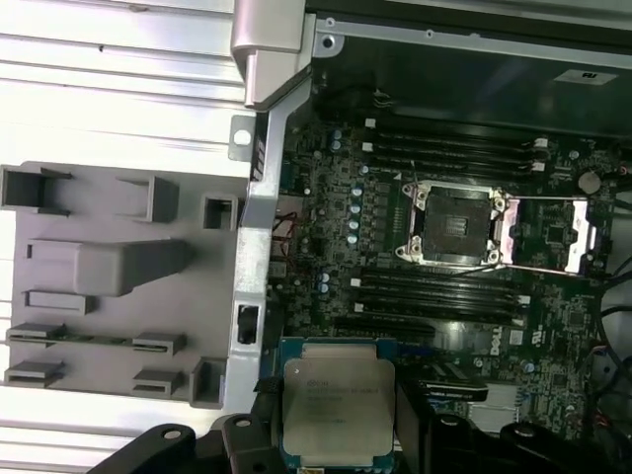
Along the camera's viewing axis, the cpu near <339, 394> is 14.7 centimetres out.
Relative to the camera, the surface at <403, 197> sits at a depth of 34.9 centimetres.
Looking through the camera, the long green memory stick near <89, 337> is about 35.5 centimetres away.
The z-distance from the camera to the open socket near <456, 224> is 34.8 centimetres.
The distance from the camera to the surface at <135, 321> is 35.9 centimetres.
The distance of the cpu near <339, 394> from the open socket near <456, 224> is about 24.4 centimetres.
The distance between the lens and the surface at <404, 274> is 35.0 centimetres.
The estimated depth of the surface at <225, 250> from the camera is 35.8 centimetres.
